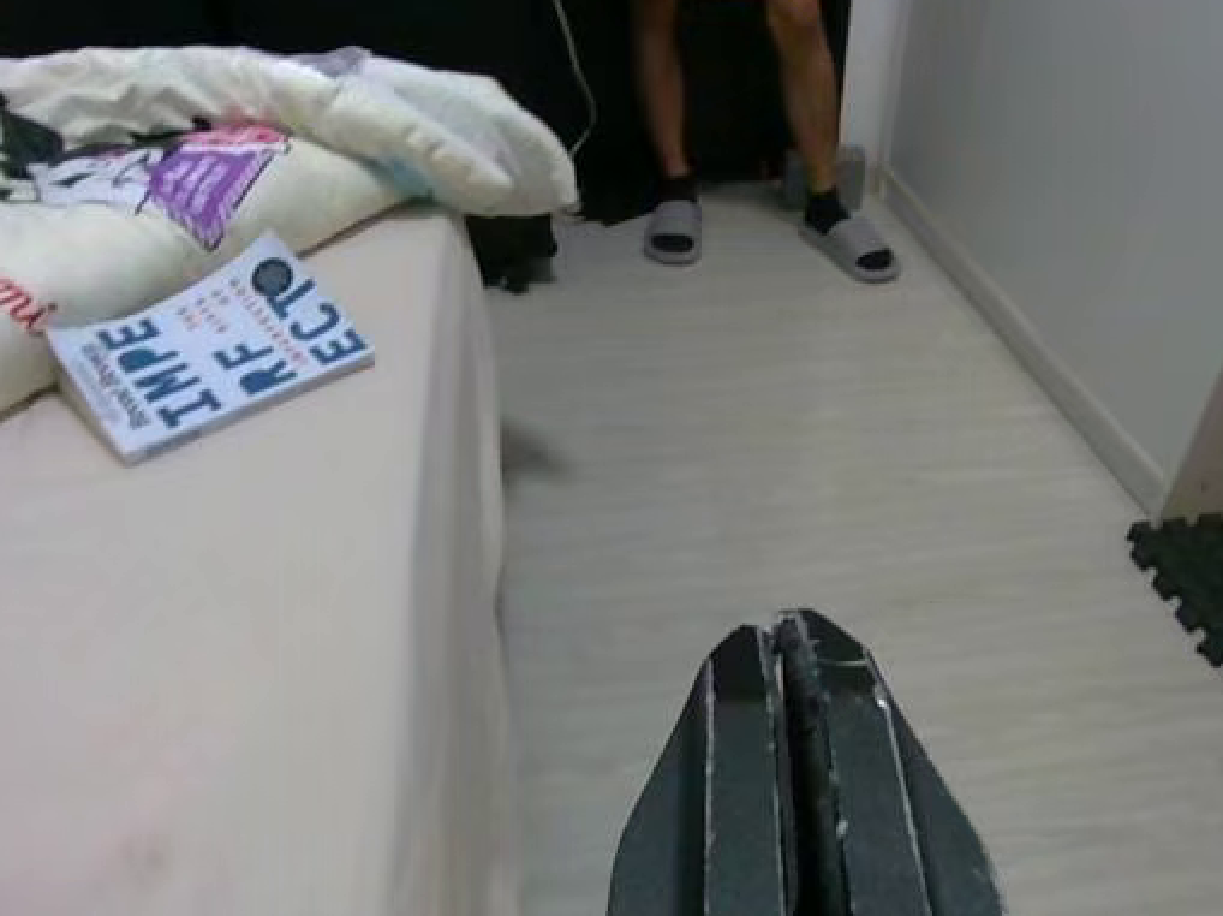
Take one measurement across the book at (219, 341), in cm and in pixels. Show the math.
Real span ~ 20.0 cm
Edges: (74, 404), (326, 295)
Span in pixels = sqrt((326 - 74)**2 + (404 - 295)**2) = 275 px
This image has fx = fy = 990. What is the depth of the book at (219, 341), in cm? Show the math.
Depth = focal length * real span / span in pixels = 990 * 20.0 / 275 = 72.0 cm
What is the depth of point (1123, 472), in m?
1.421
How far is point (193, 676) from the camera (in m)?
0.545
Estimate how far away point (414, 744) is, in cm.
53.5
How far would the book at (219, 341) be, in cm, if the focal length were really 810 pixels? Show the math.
Depth = focal length * real span / span in pixels = 810 * 20.0 / 275 = 58.9 cm
